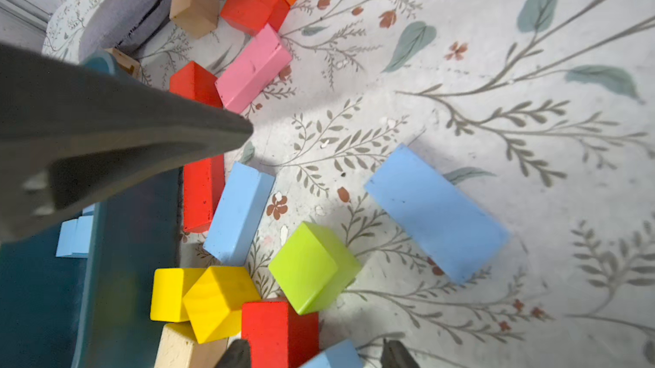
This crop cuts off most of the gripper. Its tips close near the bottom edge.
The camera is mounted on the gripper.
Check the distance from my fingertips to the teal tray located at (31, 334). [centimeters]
approx 29.4 cm
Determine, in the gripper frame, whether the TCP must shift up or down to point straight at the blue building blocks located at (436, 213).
It's up in the gripper's frame.
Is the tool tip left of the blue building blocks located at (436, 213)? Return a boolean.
true
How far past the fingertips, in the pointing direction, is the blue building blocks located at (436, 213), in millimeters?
Close to 50 mm.
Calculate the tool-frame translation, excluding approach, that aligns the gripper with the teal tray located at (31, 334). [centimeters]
It's 24.5 cm to the left and 12.3 cm down.
